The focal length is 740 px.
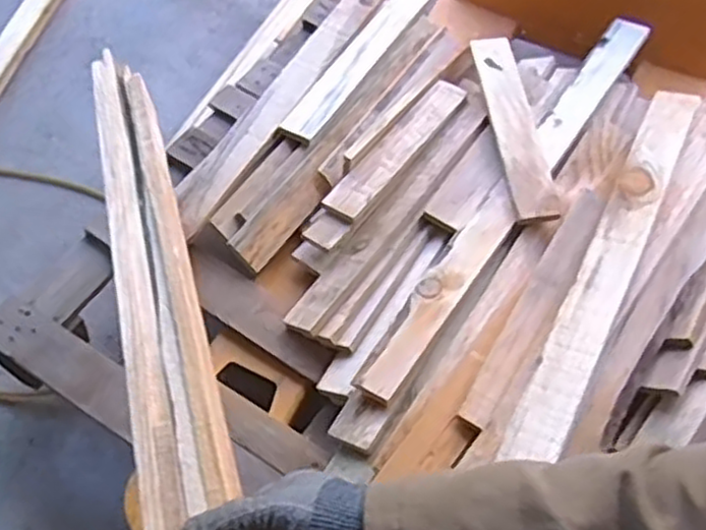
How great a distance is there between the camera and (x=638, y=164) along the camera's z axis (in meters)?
1.102

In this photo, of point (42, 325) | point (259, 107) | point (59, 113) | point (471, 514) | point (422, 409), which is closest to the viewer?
point (471, 514)

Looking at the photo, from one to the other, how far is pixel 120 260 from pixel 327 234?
1.607ft

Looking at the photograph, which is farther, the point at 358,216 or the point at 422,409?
the point at 358,216

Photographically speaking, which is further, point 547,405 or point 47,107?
point 47,107

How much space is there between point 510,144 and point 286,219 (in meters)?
0.350

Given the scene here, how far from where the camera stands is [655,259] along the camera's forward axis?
1.029 metres

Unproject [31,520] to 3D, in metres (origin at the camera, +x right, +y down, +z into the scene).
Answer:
(-0.483, 0.384, 1.049)

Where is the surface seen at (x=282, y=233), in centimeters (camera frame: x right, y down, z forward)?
(-11.0, -4.7, 113.0)

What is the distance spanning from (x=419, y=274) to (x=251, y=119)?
0.370m

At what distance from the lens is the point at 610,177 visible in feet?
3.743

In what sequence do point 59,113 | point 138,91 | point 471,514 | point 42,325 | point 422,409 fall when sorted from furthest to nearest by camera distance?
1. point 59,113
2. point 42,325
3. point 422,409
4. point 138,91
5. point 471,514

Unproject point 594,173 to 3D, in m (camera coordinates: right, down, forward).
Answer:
(0.348, -0.132, 1.138)

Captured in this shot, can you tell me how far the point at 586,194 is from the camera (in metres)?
1.103

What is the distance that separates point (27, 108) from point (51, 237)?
31.6cm

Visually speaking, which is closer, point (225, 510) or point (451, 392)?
point (225, 510)

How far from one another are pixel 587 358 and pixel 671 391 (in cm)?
16.1

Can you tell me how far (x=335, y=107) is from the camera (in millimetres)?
1192

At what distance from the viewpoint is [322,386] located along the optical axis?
100.7 cm

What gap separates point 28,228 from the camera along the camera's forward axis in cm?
132.3

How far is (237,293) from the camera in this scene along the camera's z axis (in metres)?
1.068

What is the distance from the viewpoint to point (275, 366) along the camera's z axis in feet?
3.346

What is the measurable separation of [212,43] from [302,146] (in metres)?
0.556
